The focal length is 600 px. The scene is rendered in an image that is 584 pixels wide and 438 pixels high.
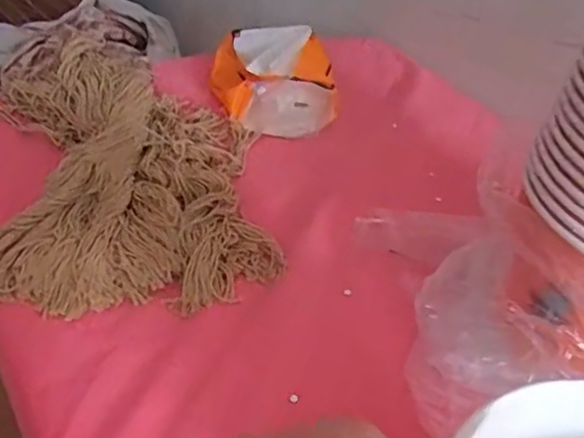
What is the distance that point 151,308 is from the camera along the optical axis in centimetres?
43.1

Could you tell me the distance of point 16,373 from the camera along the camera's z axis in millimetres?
390

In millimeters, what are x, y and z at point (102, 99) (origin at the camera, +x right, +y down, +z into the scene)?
(-177, -112, 557)

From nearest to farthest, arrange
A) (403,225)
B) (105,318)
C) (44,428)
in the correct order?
(44,428)
(105,318)
(403,225)

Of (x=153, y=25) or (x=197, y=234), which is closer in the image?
(x=197, y=234)

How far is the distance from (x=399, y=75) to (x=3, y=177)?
0.498 meters

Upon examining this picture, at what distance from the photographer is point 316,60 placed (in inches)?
25.06

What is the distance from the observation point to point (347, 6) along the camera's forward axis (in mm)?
1046

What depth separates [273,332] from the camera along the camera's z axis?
1.426ft

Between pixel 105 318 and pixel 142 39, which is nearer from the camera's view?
pixel 105 318

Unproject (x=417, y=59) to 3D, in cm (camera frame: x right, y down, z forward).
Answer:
(17.3, -22.0, 82.5)

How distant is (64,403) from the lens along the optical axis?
36.6 centimetres

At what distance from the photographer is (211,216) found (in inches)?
18.72

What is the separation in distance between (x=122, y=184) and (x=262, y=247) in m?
0.121

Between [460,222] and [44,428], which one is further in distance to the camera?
[460,222]

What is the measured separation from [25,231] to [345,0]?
77.3 cm

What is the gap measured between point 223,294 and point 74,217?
0.131 m

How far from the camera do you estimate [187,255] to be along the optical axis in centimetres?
45.4

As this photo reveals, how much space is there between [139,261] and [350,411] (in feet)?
0.614

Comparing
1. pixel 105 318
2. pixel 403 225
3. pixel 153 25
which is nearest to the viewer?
pixel 105 318

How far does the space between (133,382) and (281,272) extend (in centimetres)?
14.4

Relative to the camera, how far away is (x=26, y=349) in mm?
398

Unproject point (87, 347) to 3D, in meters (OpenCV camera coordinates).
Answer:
(-0.138, 0.087, 0.401)
